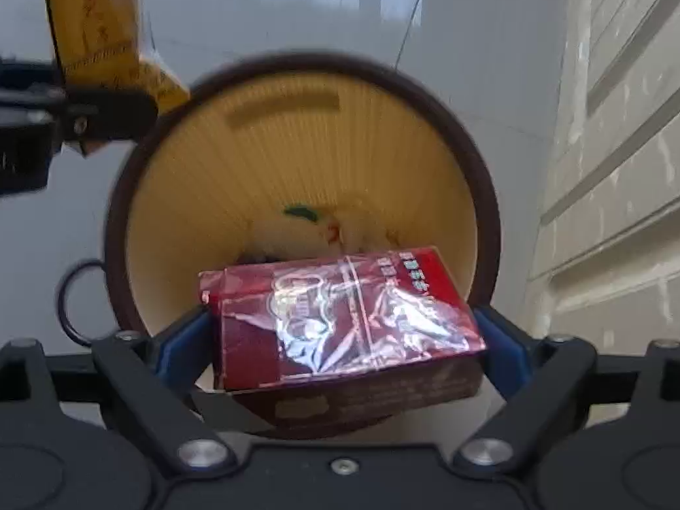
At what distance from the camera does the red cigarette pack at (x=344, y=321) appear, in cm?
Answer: 12.3 centimetres
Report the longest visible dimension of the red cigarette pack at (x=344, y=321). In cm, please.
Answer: 6.6 centimetres
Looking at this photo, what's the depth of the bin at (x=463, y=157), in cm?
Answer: 28.9 centimetres
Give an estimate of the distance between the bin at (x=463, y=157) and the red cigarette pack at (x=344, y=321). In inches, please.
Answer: 7.4 inches
